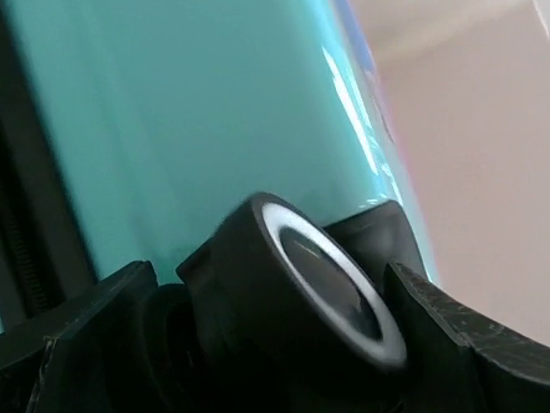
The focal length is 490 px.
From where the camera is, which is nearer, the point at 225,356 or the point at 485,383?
the point at 485,383

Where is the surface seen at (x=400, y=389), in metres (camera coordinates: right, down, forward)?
(0.027, 0.039, 0.101)

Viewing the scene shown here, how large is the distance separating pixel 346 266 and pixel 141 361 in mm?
54

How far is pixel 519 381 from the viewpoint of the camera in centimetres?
6.2

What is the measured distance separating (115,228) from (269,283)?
0.315 feet

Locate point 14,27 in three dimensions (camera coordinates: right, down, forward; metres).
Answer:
(-0.095, -0.065, 0.181)

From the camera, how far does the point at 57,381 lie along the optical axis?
0.09 metres

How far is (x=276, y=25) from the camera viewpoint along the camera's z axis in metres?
0.17

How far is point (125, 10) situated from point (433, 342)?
5.82 inches

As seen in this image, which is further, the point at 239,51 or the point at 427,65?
the point at 427,65

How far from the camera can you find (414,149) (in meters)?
0.89

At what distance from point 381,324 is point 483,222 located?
0.77 metres

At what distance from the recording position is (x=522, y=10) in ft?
2.81

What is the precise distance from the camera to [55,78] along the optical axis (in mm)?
179

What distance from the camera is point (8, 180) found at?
188 millimetres

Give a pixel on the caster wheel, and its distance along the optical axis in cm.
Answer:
(319, 287), 10.5 cm

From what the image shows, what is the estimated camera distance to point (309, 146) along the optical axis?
16.3cm
